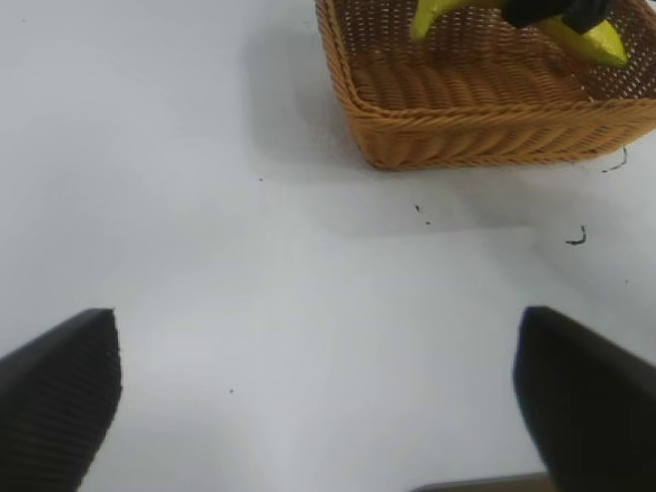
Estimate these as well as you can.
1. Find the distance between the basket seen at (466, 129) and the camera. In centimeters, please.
about 33.6 cm
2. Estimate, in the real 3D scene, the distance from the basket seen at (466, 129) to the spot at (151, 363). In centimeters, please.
about 21.7 cm
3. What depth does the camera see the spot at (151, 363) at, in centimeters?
about 30.5 cm
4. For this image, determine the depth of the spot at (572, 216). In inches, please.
about 15.0 in
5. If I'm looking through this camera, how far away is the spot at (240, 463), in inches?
about 11.1 in
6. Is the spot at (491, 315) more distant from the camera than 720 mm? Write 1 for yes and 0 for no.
0
